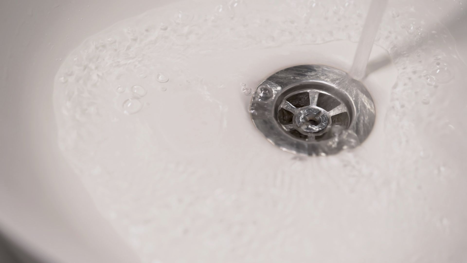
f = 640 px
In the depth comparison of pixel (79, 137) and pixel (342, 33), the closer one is pixel (79, 137).
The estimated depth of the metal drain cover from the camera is 13.4 inches.
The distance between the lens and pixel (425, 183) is 11.4 inches.
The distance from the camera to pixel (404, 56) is 13.3 inches.
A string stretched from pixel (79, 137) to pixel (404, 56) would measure 6.7 inches.
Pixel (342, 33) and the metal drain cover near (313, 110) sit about 1.8 inches from each other.
